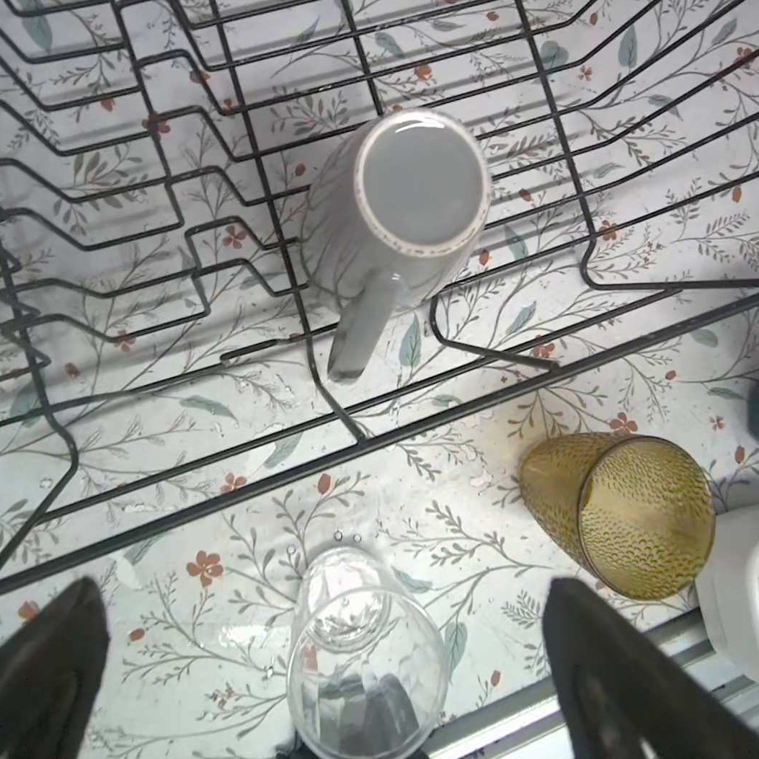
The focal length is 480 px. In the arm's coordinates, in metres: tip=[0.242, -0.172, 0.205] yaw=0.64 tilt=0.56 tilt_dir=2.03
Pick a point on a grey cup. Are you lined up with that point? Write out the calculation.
Grey cup: at (404, 186)
Going straight down, the gripper lands at: (302, 447)
Error right in the picture ≈ 0.032 m
Error up in the picture ≈ 0.106 m
Picture right, in the arm's axes = (cos(yaw), sin(yaw)) = (cos(0.64), sin(0.64)) = (0.802, 0.597)
Picture up, in the arm's axes = (-sin(yaw), cos(yaw)) = (-0.597, 0.802)
Move = error right × picture right + error up × picture up = 0.032 × (0.802, 0.597) + 0.106 × (-0.597, 0.802) = (-0.038, 0.104) m
Goal = tip + move = (0.242, -0.172) + (-0.038, 0.104) = (0.204, -0.068) m
Length of the move = √((-0.038)² + 0.104²) = 0.111 m
Lined up (within 0.02 m)? 0.111 ≥ 0.02, so no
